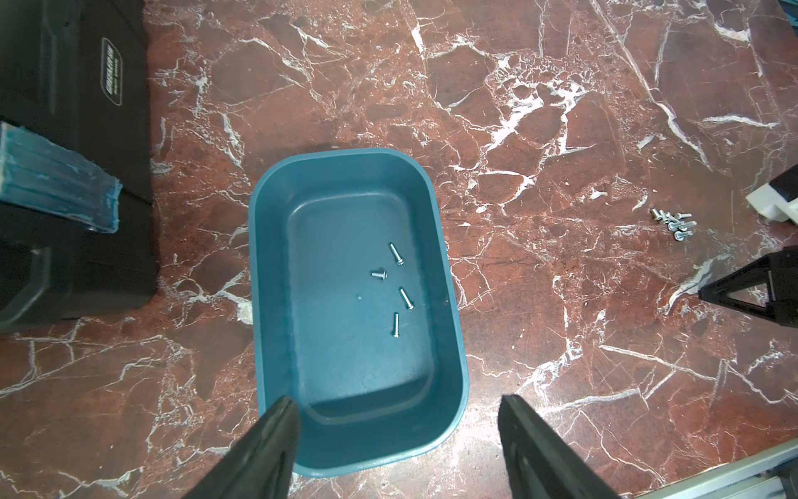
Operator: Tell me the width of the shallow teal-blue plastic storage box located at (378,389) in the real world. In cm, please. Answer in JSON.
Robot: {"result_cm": 16.5}
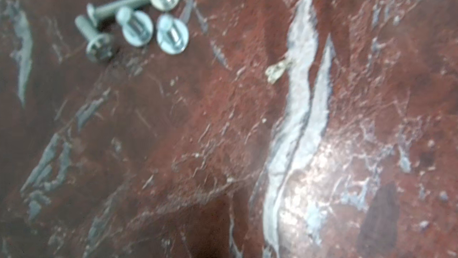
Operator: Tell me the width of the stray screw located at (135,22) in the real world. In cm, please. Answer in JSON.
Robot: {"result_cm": 1.1}
